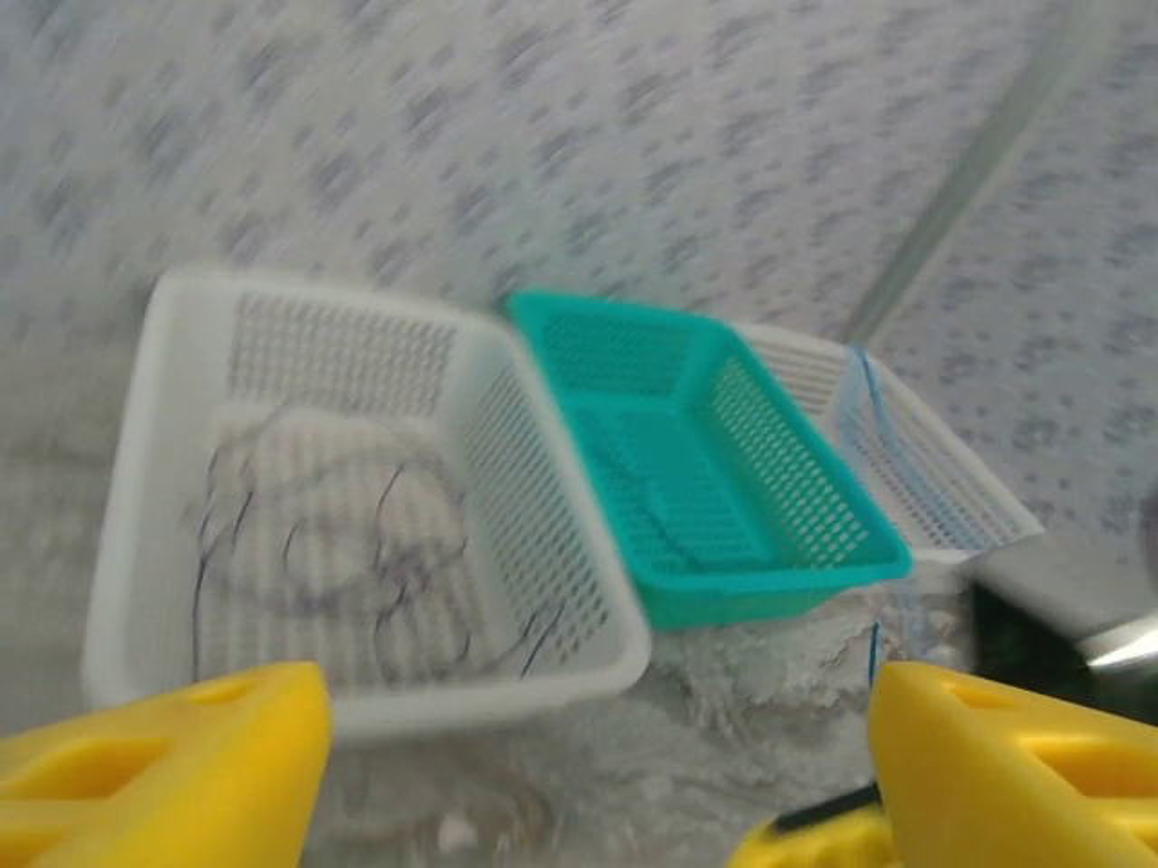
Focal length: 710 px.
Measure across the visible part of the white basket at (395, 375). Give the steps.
Physical size: about 27.0 cm
Opposite edges: (113, 480), (618, 553)
Size in pixels = sqrt((618 - 113)^2 + (553 - 480)^2) = 510 px
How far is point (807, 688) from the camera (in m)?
0.56
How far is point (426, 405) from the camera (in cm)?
60.6
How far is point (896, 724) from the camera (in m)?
0.09
